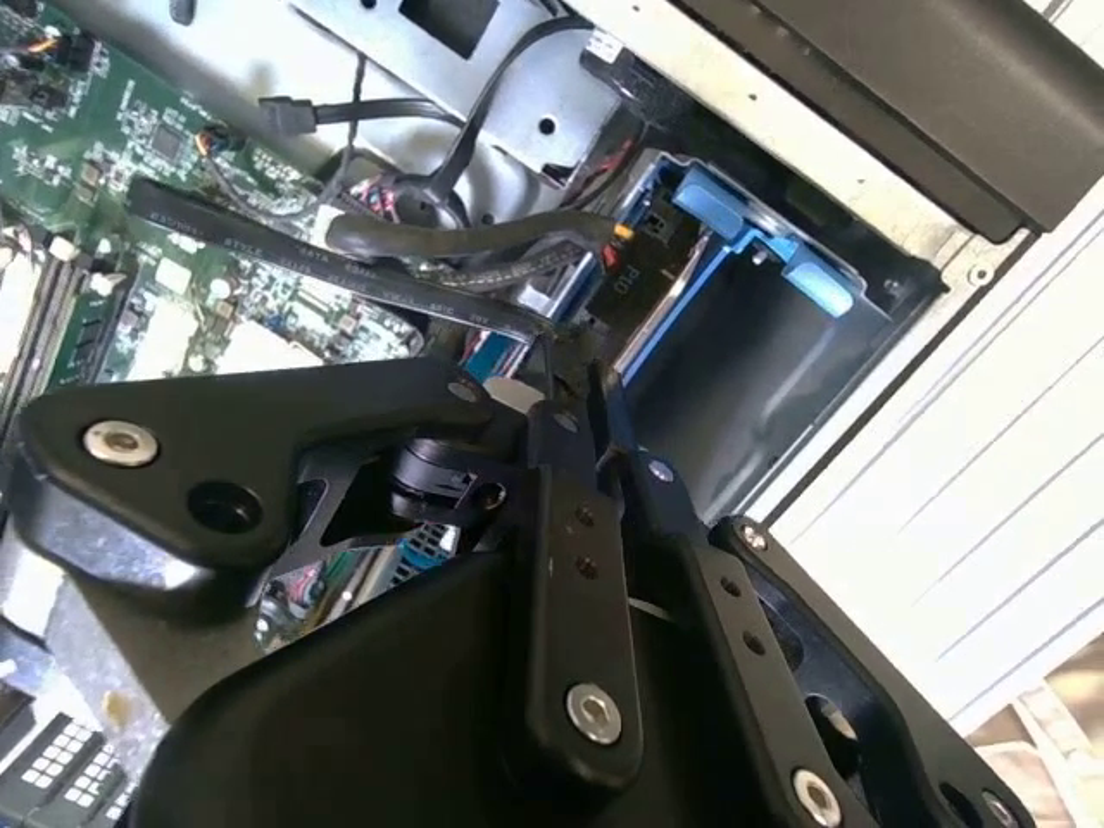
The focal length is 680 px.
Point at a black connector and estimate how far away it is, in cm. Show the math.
Position in the image: (288, 116)
Edges: (264, 116), (316, 116)
Span in pixels = 316 - 264 = 52 px
Real span ≈ 1.9 cm
Depth = focal length * real span / span in pixels = 680 * 1.9 / 52 = 24.8 cm
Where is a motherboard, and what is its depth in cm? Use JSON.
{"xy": [112, 297], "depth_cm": 30.6}
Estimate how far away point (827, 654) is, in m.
0.10
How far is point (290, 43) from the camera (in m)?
0.28
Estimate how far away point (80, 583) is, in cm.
6.4
